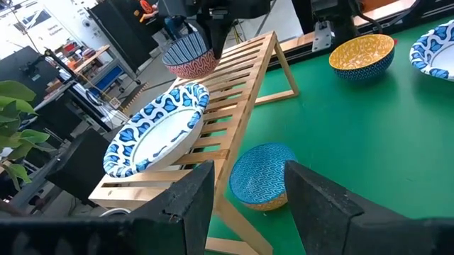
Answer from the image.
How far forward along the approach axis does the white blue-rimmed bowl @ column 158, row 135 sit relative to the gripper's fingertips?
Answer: 25.8 centimetres.
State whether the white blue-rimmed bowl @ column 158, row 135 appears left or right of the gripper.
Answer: Left.
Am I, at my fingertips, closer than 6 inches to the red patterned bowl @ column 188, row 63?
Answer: No.
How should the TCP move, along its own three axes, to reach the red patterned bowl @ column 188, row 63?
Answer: Left 8.1 centimetres, up 2.8 centimetres, forward 30.6 centimetres.
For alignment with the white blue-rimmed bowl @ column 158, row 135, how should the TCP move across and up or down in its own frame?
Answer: Left 12.9 centimetres, down 8.5 centimetres.
